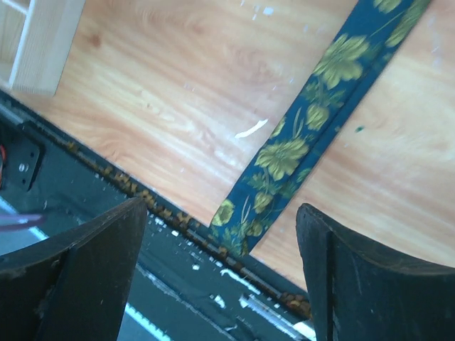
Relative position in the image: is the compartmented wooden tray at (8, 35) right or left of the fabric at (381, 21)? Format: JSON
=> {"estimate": "left"}
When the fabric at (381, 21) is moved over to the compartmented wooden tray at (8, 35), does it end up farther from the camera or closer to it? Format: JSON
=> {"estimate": "farther"}
